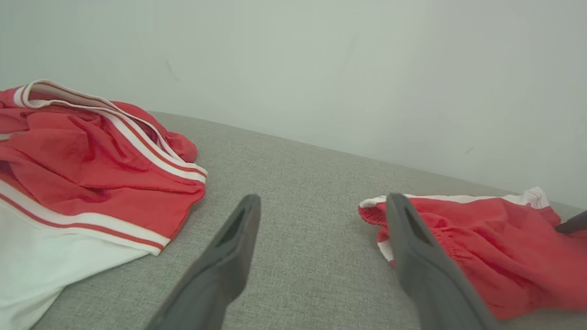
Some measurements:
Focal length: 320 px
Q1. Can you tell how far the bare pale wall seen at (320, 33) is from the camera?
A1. Somewhere near 56.6 centimetres.

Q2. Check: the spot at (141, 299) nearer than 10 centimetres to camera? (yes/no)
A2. no

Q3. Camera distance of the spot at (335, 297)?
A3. I'd say 22.0 centimetres.

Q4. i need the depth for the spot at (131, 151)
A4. About 30.0 centimetres from the camera.

